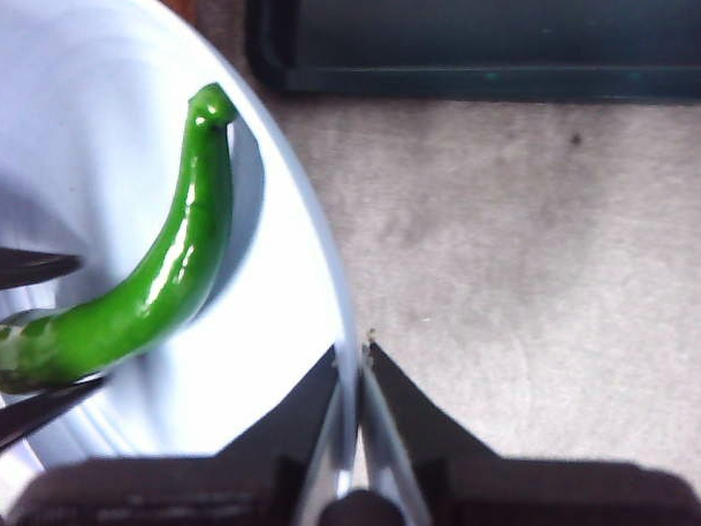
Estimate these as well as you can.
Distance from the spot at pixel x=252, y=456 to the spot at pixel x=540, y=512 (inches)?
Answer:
~1.7 inches
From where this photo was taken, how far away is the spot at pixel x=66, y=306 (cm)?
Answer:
Estimated at 20.3 centimetres.
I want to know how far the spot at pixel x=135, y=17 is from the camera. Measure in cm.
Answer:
About 13.9 centimetres from the camera.
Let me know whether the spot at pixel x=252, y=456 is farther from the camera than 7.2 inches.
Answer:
No.
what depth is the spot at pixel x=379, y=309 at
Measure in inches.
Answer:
The depth is 9.5 inches.
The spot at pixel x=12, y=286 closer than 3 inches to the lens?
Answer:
No.
